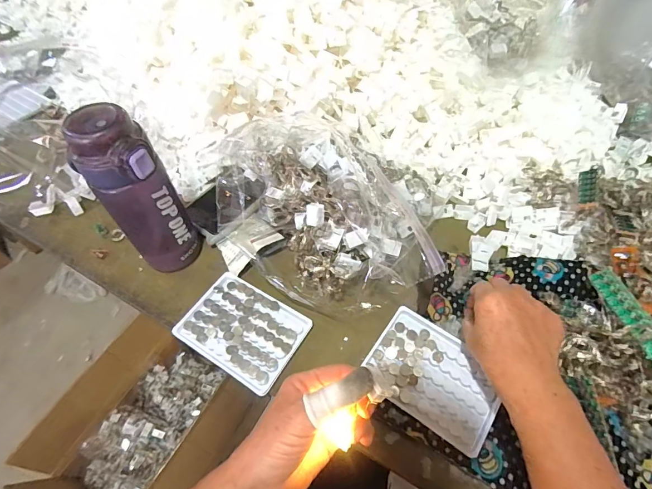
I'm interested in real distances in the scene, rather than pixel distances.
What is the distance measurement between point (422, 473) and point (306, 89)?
485 millimetres

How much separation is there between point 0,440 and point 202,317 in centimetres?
105.6

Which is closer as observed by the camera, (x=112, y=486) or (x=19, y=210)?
(x=19, y=210)

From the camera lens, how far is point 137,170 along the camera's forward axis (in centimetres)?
33.9

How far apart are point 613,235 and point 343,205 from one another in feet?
1.03

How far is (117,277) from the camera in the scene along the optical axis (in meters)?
0.47

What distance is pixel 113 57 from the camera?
0.64 metres

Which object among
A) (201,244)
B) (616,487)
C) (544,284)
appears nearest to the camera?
(616,487)

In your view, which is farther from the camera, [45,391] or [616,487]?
[45,391]

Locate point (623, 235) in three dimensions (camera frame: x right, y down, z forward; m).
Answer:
(0.344, -0.010, 0.428)

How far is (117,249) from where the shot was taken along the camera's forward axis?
49.6 centimetres

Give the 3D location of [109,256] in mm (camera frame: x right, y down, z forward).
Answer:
(-283, 16, 490)

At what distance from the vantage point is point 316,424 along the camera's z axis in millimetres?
280

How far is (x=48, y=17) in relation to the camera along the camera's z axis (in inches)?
33.44

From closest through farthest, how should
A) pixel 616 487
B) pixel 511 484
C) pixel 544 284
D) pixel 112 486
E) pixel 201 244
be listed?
pixel 616 487 → pixel 511 484 → pixel 544 284 → pixel 201 244 → pixel 112 486

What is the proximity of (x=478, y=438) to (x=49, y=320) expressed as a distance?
1333 millimetres

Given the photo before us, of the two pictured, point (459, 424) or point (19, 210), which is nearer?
point (459, 424)

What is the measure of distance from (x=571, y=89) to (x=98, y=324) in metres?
1.36

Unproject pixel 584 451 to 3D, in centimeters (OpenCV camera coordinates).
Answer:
(18.6, 14.9, 26.7)

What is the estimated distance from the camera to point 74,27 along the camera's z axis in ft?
2.71

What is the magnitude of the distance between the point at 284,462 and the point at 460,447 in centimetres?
17.3

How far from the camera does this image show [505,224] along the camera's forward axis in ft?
1.66

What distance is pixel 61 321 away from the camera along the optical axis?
1196mm
